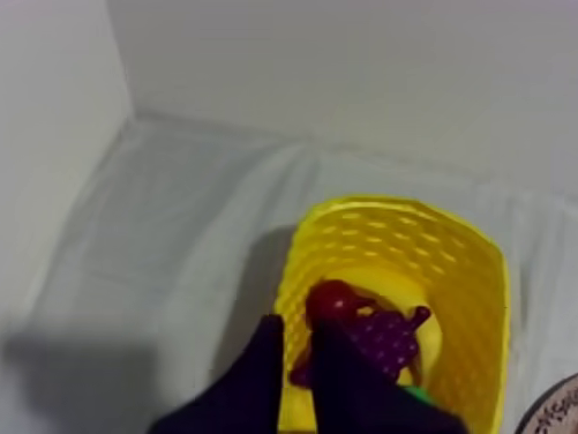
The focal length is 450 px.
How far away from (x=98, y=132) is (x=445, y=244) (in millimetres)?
436

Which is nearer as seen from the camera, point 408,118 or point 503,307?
point 503,307

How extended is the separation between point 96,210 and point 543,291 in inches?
22.09

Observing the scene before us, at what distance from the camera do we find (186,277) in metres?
0.476

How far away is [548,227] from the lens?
1.748 ft

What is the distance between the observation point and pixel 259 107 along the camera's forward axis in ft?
1.853

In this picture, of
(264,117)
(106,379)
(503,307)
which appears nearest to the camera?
(503,307)

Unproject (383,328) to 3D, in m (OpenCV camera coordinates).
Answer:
(0.087, 0.103, 0.397)

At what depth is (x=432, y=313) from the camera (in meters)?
0.435

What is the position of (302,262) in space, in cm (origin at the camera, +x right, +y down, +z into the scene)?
(1.2, 4.1, 39.8)

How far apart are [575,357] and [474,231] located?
0.227m

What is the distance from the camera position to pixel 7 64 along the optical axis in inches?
13.06

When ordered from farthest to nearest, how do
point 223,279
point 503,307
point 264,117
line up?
1. point 264,117
2. point 223,279
3. point 503,307

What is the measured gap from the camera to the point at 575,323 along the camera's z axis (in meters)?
0.455

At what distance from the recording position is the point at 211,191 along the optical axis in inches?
21.29

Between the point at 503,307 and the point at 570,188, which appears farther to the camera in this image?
the point at 570,188

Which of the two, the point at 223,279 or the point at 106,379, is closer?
the point at 106,379

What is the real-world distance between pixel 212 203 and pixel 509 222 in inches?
14.87

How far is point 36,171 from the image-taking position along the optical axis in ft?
1.383

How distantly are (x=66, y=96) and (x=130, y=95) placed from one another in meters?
0.150

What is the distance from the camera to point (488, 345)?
0.351m

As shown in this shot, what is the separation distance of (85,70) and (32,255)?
8.74 inches

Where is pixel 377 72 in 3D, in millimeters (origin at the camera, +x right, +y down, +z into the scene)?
(101, -165, 485)
